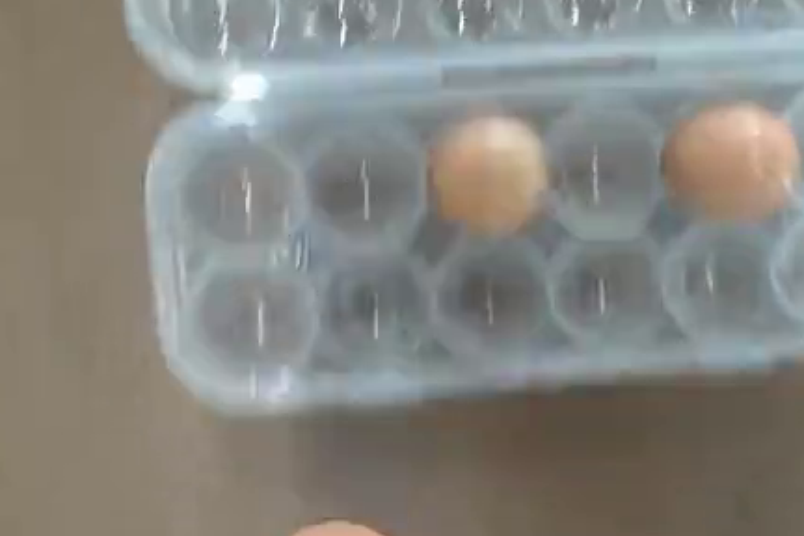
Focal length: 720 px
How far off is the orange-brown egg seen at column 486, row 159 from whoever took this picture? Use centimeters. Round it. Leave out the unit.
26
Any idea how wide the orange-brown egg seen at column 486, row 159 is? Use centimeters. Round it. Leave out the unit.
4
